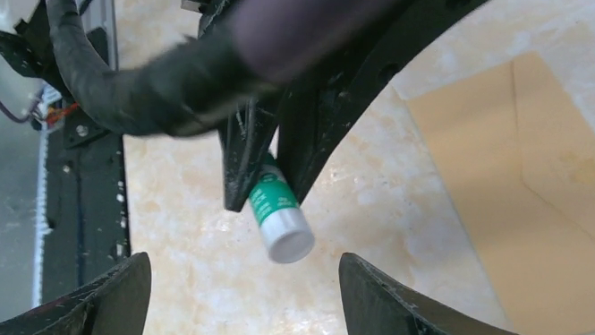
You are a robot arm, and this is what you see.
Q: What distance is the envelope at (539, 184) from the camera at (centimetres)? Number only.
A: 29.2
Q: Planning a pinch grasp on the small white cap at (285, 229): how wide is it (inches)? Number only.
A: 0.7
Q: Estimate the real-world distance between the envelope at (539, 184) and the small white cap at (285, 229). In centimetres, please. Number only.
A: 25.3
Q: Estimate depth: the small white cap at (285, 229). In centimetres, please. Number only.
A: 14.6
